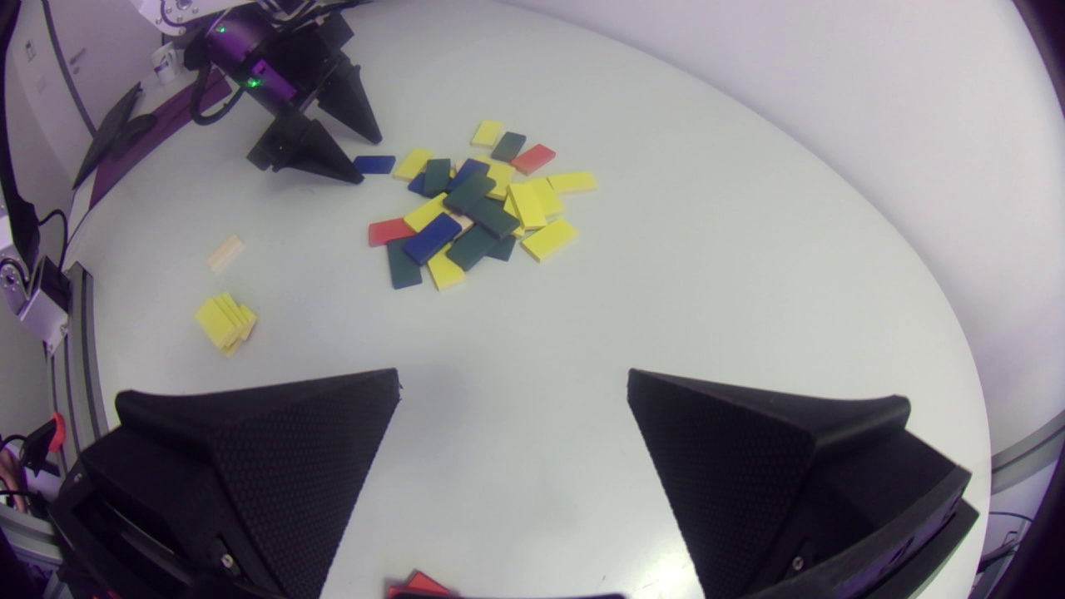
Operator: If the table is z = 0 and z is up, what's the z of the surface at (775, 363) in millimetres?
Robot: About 0mm.
